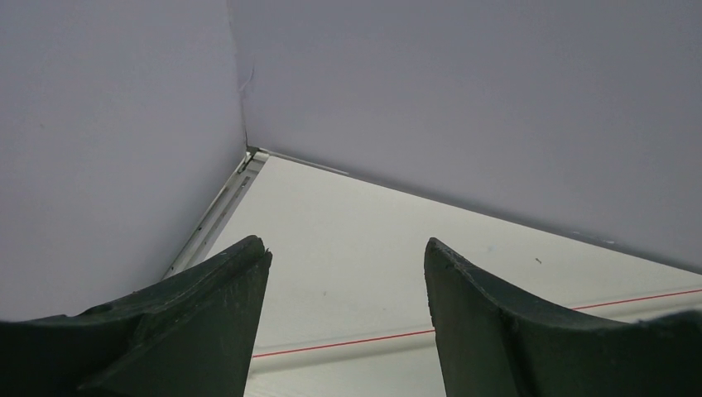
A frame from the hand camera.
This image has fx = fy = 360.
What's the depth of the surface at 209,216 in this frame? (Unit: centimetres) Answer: Maybe 62.0 cm.
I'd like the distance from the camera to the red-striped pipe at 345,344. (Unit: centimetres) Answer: Its depth is about 48.6 cm.
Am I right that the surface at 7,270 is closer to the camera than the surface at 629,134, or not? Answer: Yes.
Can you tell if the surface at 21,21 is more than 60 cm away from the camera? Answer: No.
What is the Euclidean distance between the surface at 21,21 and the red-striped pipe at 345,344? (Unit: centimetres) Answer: It's about 46.2 cm.
